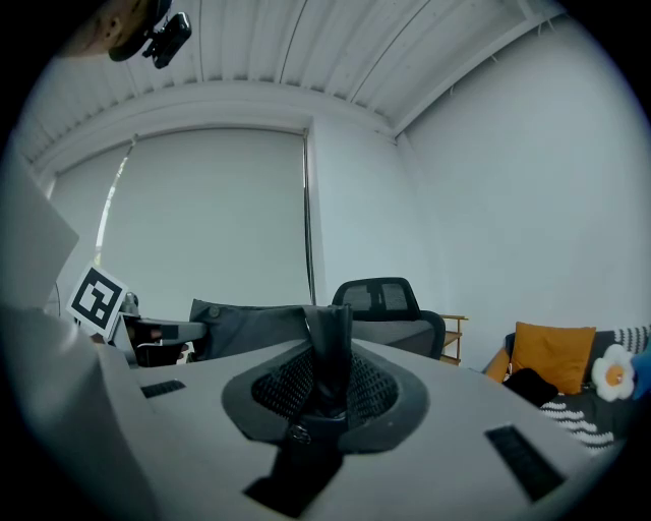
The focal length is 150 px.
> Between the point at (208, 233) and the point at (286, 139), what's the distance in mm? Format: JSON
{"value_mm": 1086}
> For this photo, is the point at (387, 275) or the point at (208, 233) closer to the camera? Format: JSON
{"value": "point at (208, 233)"}
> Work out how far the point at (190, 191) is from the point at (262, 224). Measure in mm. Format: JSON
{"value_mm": 608}
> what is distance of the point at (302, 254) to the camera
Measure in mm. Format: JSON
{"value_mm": 1116}
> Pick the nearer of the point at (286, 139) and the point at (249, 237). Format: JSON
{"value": "point at (249, 237)"}
